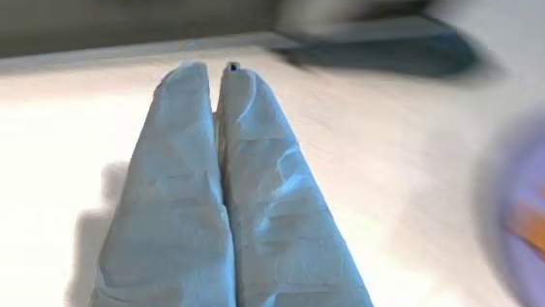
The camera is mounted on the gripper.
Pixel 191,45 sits 0.460 m from the camera.
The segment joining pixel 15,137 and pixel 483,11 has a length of 0.393 m.
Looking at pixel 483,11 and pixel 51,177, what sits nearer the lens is pixel 51,177.
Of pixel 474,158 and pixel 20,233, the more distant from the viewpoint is pixel 474,158.
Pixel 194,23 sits 0.432 m from the camera.
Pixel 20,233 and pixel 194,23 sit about 0.196 m from each other.
